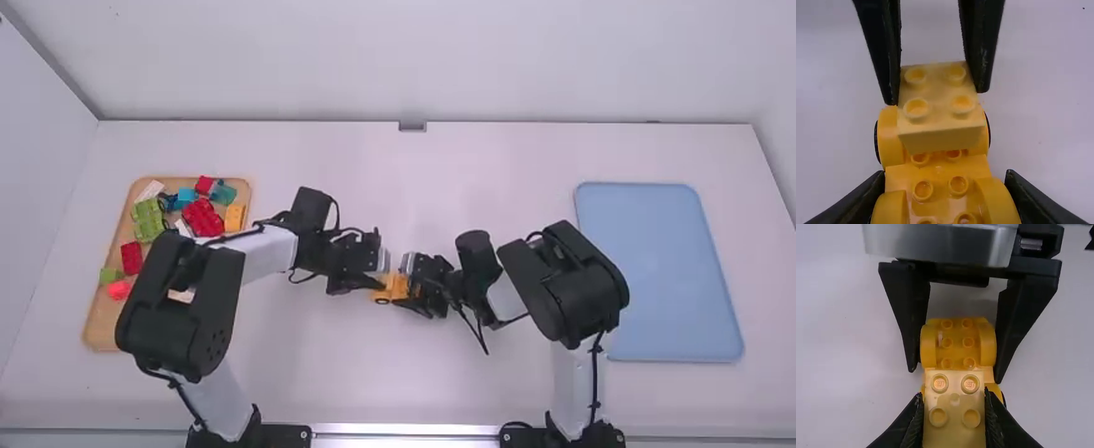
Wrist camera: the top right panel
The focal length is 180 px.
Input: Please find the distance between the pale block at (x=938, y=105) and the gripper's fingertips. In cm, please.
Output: 4.5 cm
